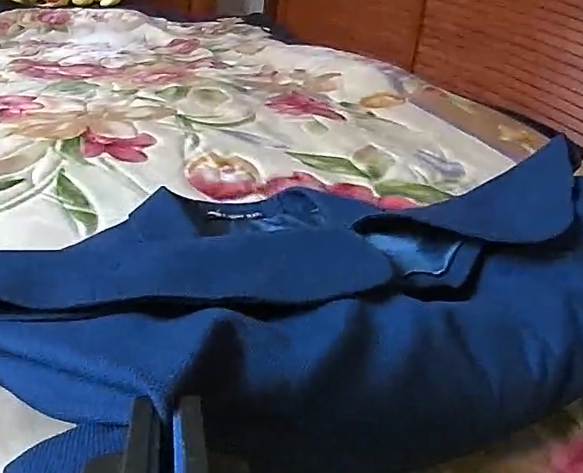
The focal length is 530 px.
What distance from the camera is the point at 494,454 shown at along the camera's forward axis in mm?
246

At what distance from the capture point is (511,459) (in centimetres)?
24.4

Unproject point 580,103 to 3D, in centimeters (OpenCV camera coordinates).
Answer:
(57.9, -26.3, 91.3)

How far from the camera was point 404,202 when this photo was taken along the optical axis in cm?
56.7

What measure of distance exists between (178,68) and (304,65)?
26.7 cm

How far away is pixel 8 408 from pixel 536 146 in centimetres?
84.3

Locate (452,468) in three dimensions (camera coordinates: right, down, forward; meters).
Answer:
(0.083, 0.108, 0.233)

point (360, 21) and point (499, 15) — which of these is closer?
point (499, 15)

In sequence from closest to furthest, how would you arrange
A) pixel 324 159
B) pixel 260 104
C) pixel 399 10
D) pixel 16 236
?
pixel 16 236 < pixel 324 159 < pixel 260 104 < pixel 399 10

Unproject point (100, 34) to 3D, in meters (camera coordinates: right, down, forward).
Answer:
(-0.501, -0.571, 1.334)

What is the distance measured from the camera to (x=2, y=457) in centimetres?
18.6

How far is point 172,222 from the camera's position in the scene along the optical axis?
35.9cm

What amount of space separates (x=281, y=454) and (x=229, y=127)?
1.872 feet

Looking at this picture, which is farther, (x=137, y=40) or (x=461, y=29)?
(x=137, y=40)

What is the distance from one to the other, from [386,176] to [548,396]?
0.41 meters

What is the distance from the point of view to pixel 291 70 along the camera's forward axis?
1104mm

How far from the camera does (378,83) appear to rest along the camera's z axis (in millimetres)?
971

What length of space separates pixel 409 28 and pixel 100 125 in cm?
93.9

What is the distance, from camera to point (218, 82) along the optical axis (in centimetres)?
92.6

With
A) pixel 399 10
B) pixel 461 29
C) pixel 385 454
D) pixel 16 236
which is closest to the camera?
pixel 385 454

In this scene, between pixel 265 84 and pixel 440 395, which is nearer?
pixel 440 395

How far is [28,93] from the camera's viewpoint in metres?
0.71

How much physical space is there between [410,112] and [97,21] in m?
0.99
